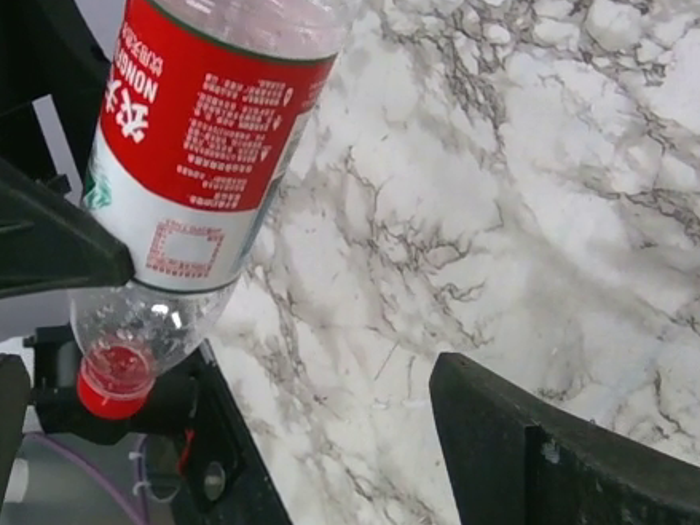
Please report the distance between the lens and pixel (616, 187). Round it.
Approximately 0.36 m.
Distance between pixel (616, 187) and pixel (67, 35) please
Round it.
Approximately 0.27 m.
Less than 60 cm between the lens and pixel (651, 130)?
Yes.
